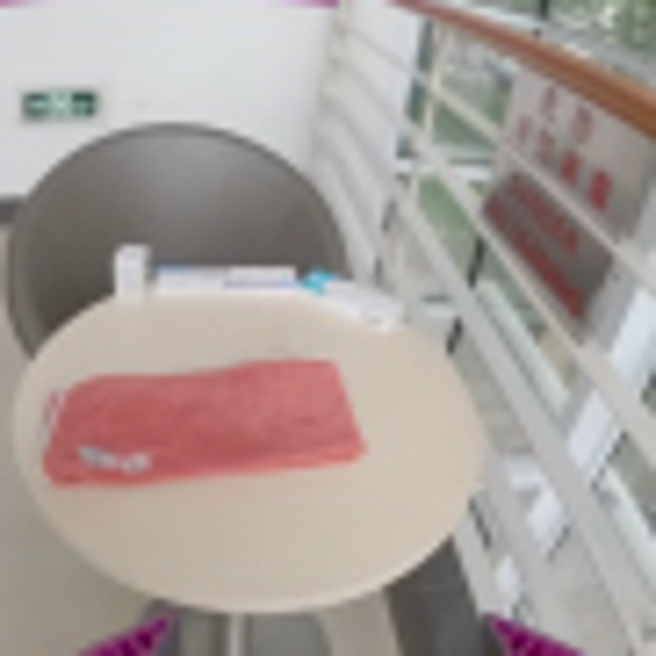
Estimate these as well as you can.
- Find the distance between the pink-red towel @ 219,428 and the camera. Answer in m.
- 0.70 meters
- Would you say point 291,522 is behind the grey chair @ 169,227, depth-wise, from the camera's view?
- no
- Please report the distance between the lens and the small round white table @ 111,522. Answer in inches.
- 24 inches
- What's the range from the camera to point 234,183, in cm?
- 156 centimeters
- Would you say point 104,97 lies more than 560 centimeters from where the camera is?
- no
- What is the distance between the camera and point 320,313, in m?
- 0.97 meters
